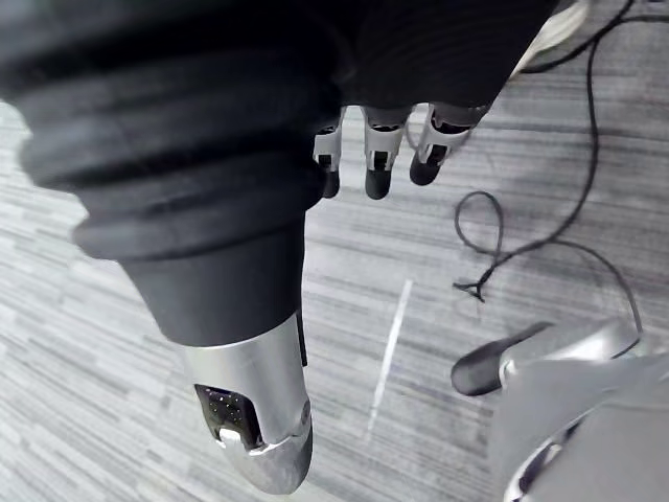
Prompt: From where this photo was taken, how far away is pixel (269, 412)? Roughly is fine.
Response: 3 inches or so.

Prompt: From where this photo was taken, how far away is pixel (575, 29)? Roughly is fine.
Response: 20 inches or so.

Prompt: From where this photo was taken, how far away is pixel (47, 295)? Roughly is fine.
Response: 40 inches or so.

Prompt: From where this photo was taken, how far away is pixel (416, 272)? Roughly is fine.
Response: 23 inches or so.

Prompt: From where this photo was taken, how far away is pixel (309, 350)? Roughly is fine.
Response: 25 inches or so.

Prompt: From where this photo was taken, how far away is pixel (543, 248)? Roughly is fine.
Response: 20 inches or so.

